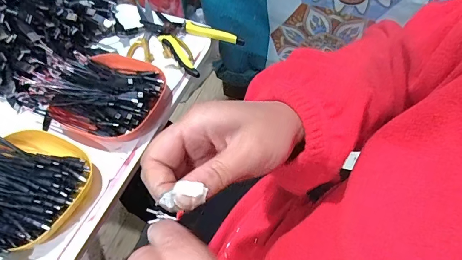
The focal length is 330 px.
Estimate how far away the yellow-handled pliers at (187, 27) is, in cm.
54.3
